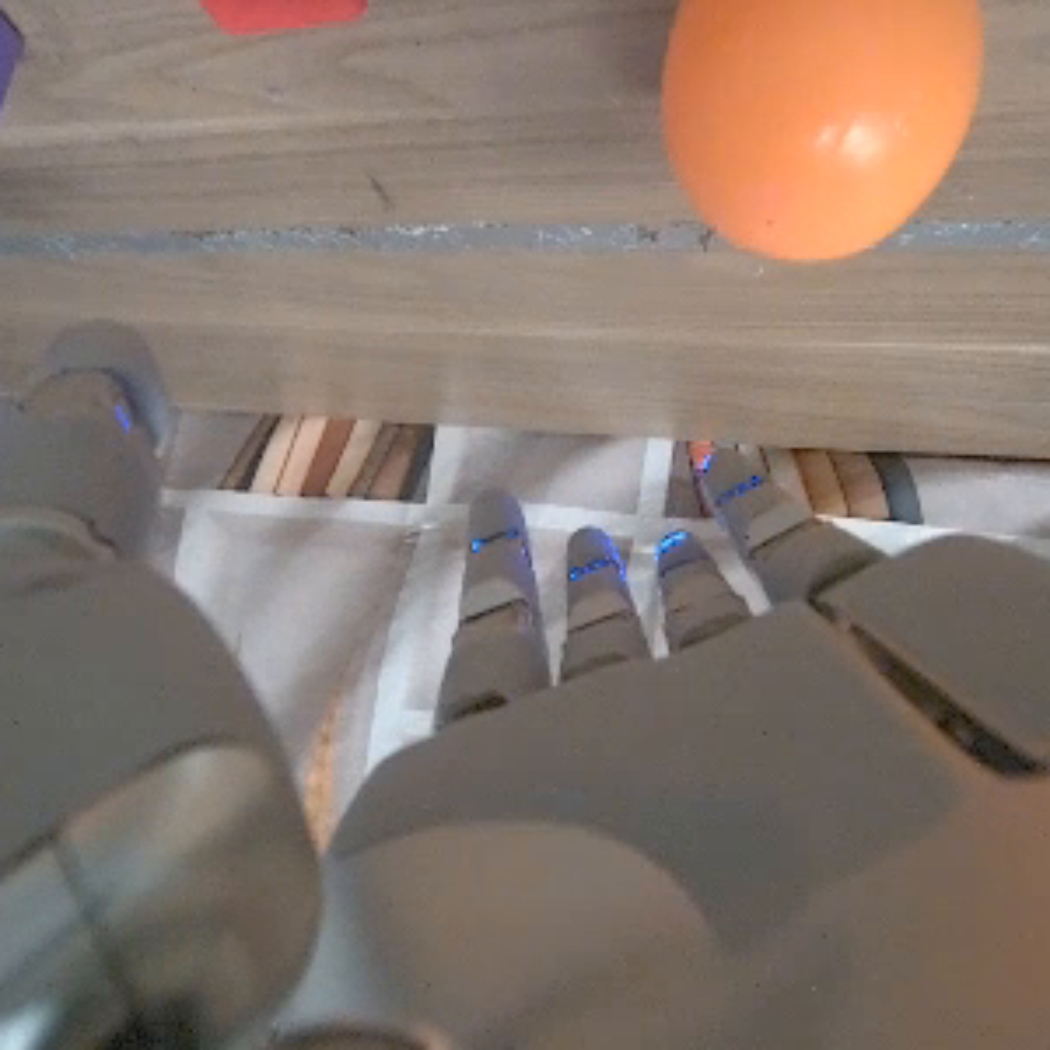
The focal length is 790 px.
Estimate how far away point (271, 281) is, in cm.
41.9
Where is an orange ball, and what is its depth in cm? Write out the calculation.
Pixel: (820, 64)
Edge pixels: (663, 78), (978, 78)
Apparent size = 978 - 663 = 315 px
Actual size ≈ 6.7 cm
Depth = focal length × actual size / apparent size = 790 × 6.7 / 315 = 16.8 cm
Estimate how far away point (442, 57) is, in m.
0.249
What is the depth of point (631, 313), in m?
0.392
